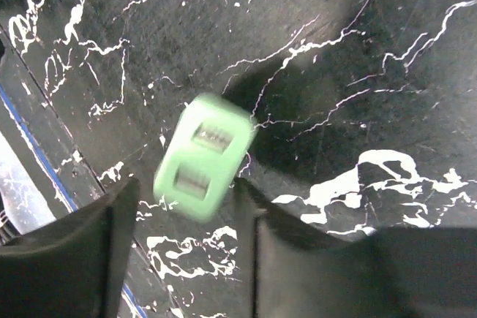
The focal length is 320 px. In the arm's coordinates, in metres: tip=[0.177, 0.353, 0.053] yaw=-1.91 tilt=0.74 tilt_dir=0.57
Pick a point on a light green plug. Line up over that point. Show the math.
Light green plug: pixel (205, 156)
Where the gripper would land: (224, 154)
Offset right in the picture ~ 0.015 m (measured parallel to the ground, though from here the point appears left of the landing spot)
Offset up in the picture ~ 0.021 m
Picture right, in the arm's axes = (cos(yaw), sin(yaw)) = (cos(-1.91), sin(-1.91)) = (-0.333, -0.943)
Picture up, in the arm's axes = (-sin(yaw), cos(yaw)) = (0.943, -0.333)
Move = offset right * picture right + offset up * picture up = 0.015 * (-0.333, -0.943) + 0.021 * (0.943, -0.333) = (0.015, -0.021) m
Target = tip + move = (0.177, 0.353) + (0.015, -0.021) = (0.192, 0.332) m
Length of the move = sqrt(0.015**2 + (-0.021)**2) = 0.026 m
Already lined up (within 0.02 m)? 0.026 >= 0.02, so no
